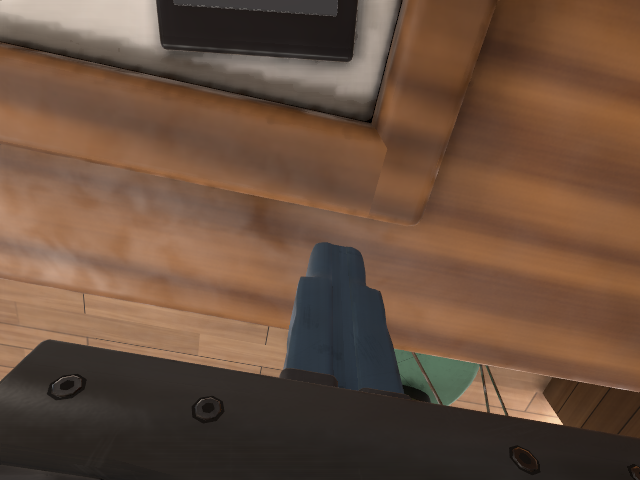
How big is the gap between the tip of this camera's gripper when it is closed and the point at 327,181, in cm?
6.2

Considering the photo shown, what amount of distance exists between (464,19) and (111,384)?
190mm

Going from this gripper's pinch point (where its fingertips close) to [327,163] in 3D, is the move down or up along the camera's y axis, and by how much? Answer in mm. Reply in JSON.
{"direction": "up", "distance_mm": 51}

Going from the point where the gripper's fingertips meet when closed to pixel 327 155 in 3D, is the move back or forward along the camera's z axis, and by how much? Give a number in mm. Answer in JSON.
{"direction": "forward", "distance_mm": 40}

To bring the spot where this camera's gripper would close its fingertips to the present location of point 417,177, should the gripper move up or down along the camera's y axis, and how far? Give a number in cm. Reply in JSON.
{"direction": "up", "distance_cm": 4.4}

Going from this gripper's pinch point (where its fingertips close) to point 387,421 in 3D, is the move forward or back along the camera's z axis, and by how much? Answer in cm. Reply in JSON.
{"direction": "back", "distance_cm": 9.2}

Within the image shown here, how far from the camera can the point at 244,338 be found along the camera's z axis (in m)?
1.237

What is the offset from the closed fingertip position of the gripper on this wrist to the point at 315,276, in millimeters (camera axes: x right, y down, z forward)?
(-7, 1, -31)

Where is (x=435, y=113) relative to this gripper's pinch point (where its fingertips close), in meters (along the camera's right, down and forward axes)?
(0.052, -0.073, 0.030)

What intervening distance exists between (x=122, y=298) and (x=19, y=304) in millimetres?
1252

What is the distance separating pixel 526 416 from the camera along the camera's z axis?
1364 mm

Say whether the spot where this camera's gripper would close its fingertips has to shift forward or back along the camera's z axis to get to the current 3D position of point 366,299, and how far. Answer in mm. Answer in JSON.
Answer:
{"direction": "back", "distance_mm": 38}

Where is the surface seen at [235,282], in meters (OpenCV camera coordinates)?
(-0.061, 0.031, 0.266)

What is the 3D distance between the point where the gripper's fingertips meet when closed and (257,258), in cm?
11.6

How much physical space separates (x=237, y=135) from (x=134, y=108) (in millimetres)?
52

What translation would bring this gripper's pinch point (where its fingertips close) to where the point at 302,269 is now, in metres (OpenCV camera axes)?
(-0.018, 0.010, 0.108)

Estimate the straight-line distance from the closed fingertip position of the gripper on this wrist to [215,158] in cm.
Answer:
9.1

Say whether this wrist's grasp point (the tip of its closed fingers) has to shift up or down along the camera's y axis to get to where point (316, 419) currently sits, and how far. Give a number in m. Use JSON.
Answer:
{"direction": "down", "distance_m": 0.017}

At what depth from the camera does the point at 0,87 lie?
18.2cm

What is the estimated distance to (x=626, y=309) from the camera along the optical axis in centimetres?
26.9
